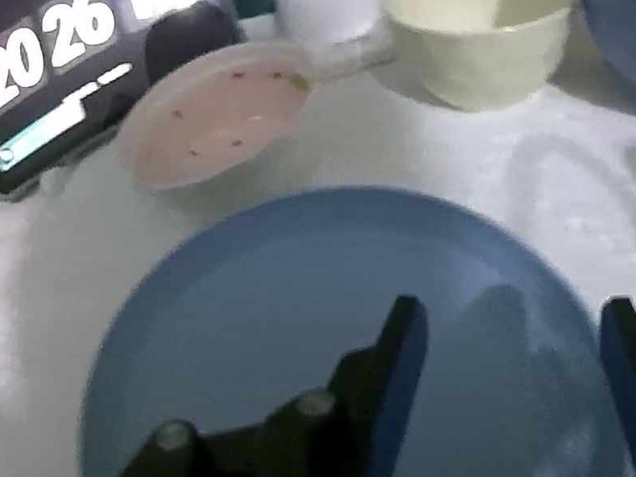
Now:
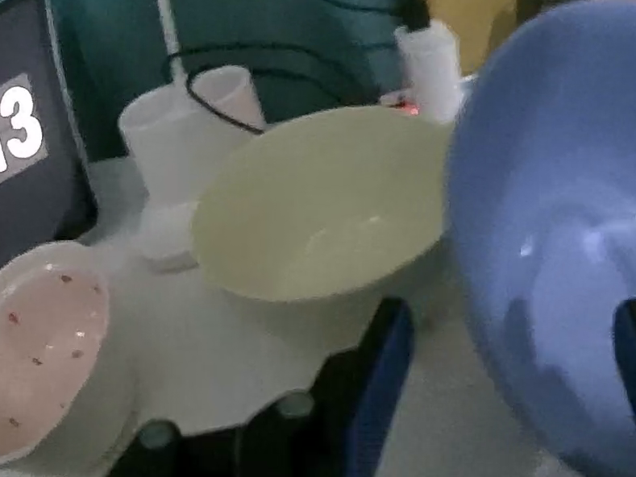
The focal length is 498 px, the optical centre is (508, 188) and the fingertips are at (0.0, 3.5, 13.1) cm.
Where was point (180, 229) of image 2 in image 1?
[328, 50]
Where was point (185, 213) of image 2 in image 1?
[329, 40]
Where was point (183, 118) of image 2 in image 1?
out of view
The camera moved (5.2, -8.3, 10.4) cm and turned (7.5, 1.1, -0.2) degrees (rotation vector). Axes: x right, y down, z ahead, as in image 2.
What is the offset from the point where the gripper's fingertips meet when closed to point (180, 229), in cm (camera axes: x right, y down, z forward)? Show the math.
In image 1: (328, 50)
Lens distortion: too large to triangulate
Depth by eye ≈ 24.6 cm
Right of the camera ≈ -19.3 cm
Down from the camera ≈ 2.4 cm
From the fingertips = (right, down, depth) - fingertips = (-19.3, 2.4, 24.6) - (0.0, 3.5, 13.1) = (-19.3, -1.1, 11.5) cm
Between the fingers? no
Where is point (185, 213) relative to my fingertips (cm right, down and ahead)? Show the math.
In image 1: (329, 40)
Lens distortion: too large to triangulate
Depth by eye ≈ 25.4 cm
Right of the camera ≈ -19.5 cm
Down from the camera ≈ 1.5 cm
From the fingertips = (right, down, depth) - fingertips = (-19.5, 1.5, 25.4) - (0.0, 3.5, 13.1) = (-19.5, -2.0, 12.3) cm
Between the fingers? no
